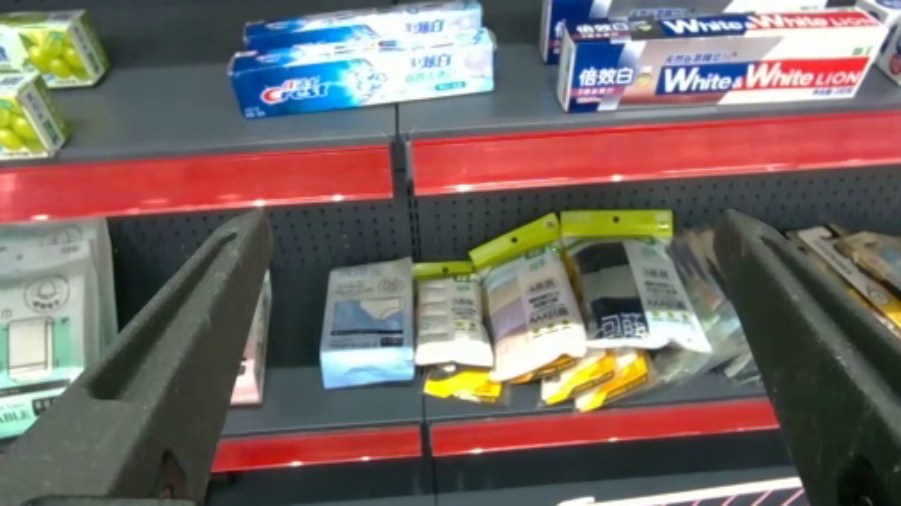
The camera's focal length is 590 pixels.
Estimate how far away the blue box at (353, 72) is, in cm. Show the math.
Actual size: about 19.3 cm
Edge pixels: (234, 86), (492, 57)
Size in the image = sqrt((492 - 234)^2 + (86 - 57)^2) = 260 px
Depth = focal length * actual size / size in the image = 590 * 19.3 / 260 = 43.8 cm
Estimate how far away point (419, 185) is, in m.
0.428
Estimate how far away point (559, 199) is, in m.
0.855
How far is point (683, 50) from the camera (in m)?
0.416
